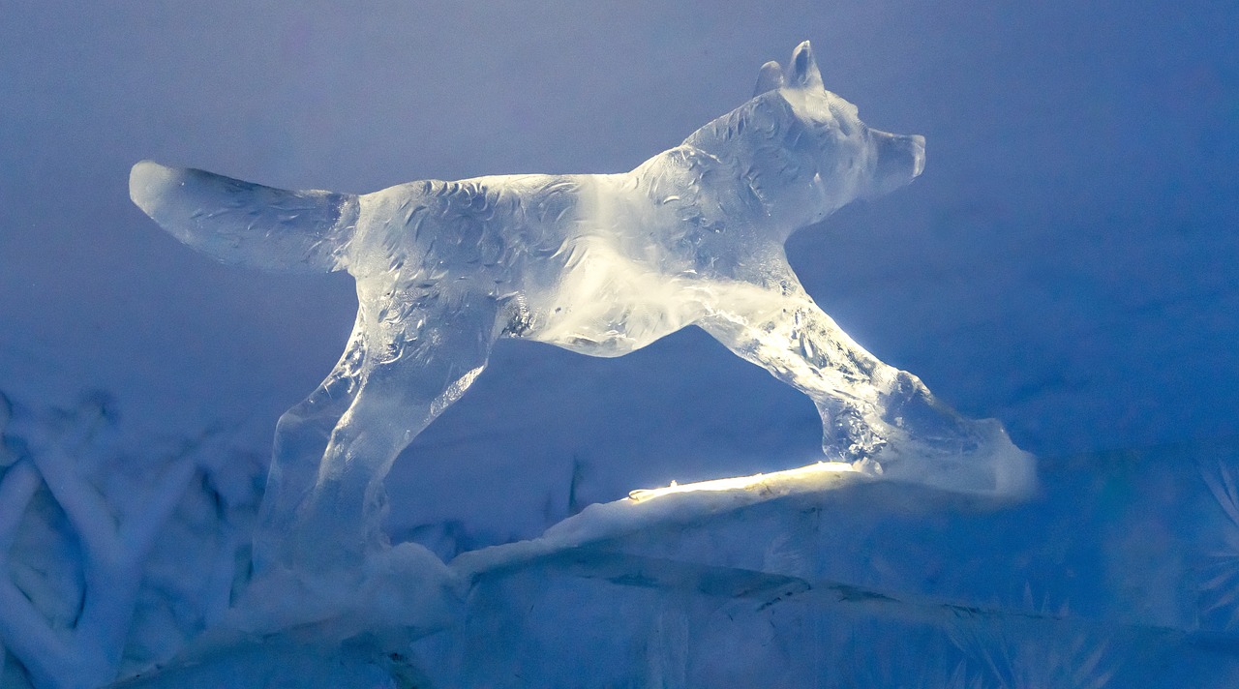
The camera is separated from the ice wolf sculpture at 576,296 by 225 centimeters.
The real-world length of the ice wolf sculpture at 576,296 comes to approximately 140 centimeters.
